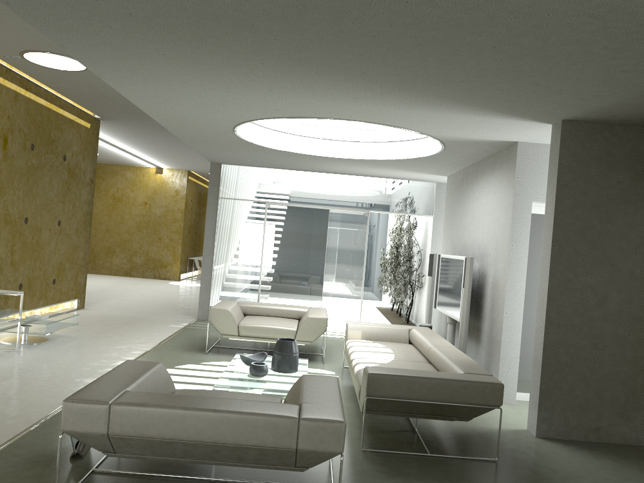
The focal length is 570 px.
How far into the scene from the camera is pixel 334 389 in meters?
3.60

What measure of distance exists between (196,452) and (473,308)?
4.68 meters

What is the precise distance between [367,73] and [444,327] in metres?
5.23

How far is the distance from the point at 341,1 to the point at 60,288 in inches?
303

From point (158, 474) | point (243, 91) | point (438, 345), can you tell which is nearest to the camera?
point (158, 474)

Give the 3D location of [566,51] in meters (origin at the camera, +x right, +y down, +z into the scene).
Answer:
(1.40, -1.09, 3.27)

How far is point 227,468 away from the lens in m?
3.66

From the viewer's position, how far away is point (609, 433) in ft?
15.9

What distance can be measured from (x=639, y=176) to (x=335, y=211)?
553cm

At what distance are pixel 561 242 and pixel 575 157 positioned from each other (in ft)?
2.42

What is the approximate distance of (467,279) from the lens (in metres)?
6.21

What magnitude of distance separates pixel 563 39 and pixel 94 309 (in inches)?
354

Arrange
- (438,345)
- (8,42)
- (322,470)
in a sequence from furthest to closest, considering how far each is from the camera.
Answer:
(8,42) → (438,345) → (322,470)

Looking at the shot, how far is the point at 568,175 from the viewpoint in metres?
4.84

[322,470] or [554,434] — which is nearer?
[322,470]

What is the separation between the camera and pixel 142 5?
313 cm

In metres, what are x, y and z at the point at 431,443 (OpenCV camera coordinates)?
(0.85, 1.58, 4.45)

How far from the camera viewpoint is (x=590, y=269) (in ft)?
15.9

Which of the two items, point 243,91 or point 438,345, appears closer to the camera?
point 243,91

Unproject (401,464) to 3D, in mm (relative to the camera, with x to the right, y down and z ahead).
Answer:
(551, 1549, 3970)

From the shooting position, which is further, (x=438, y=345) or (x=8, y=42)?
(x=8, y=42)

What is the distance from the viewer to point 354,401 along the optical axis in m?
5.48

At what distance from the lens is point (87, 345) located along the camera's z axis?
23.0ft
